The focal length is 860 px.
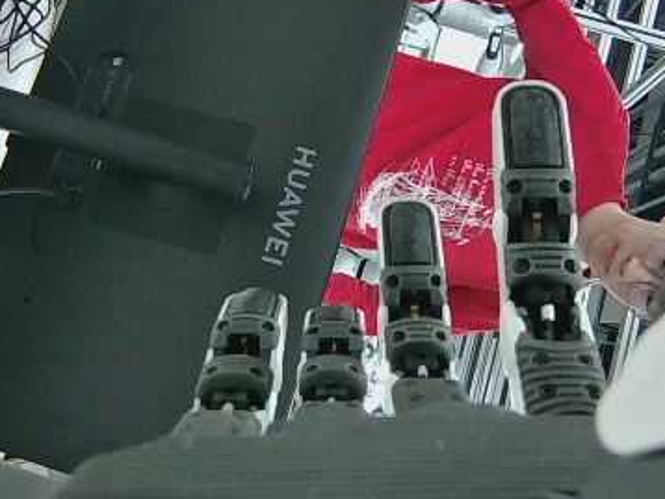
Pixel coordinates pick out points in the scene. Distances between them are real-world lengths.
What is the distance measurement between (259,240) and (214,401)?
533 millimetres

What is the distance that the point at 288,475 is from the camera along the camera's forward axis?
0.108 metres

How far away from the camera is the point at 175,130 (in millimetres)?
772

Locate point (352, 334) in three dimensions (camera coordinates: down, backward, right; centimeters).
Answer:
(2.3, -23.4, 0.5)

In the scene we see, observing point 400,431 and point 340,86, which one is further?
point 340,86

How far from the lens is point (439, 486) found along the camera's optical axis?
0.103 m

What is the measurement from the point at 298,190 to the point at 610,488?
66.1 cm

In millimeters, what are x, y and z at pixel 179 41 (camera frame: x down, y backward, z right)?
(-193, -793, -142)

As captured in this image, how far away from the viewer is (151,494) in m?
0.107

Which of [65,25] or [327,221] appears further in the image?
[65,25]

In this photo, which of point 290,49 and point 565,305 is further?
point 290,49

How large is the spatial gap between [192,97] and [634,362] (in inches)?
27.94

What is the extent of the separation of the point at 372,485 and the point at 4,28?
92.2cm

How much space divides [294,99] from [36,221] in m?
0.254

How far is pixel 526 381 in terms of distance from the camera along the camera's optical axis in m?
0.187

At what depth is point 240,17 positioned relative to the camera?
0.791 m

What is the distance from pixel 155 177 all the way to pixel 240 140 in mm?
94

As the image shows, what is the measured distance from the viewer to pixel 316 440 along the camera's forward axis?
0.115m

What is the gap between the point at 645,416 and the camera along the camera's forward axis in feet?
0.325

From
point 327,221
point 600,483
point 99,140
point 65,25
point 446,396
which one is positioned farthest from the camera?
point 65,25

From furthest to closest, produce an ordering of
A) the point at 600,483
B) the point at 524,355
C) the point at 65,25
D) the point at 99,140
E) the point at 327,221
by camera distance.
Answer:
the point at 65,25 > the point at 327,221 > the point at 99,140 > the point at 524,355 > the point at 600,483

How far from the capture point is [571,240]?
215 millimetres

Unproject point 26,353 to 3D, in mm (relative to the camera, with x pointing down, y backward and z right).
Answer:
(89, -754, -262)
